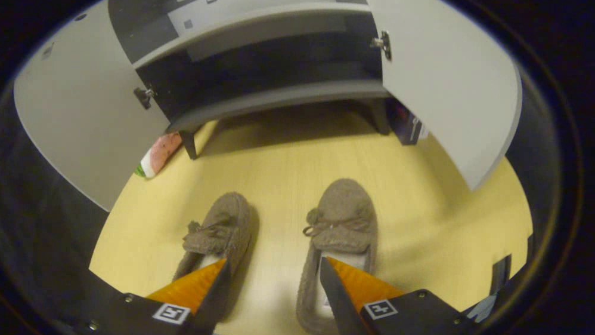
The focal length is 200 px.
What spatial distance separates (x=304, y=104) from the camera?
56.2cm

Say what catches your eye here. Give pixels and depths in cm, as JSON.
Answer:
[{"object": "yellow floor", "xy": [426, 205], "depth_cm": 27.7}, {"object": "shoe cabinet", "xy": [272, 90], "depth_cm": 37.1}]

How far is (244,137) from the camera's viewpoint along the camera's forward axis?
1.571ft

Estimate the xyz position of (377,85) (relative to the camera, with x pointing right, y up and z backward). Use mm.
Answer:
(161, 184, -327)

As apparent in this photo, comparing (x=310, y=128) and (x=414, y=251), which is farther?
(x=310, y=128)

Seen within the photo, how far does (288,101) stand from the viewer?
33.3cm

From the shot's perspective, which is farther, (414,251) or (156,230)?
(156,230)

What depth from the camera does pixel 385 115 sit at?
0.378m

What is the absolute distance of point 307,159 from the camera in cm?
39.0

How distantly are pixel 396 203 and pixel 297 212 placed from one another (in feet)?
0.560

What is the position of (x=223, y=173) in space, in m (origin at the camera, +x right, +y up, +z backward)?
(-0.159, -0.013, -0.393)

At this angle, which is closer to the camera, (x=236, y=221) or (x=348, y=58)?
(x=236, y=221)

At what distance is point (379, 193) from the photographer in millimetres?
310

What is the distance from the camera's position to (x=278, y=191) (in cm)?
34.3

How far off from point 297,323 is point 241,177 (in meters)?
0.319

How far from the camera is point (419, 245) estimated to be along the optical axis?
232 mm

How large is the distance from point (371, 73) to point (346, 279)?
46.0 centimetres

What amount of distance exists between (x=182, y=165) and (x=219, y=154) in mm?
108
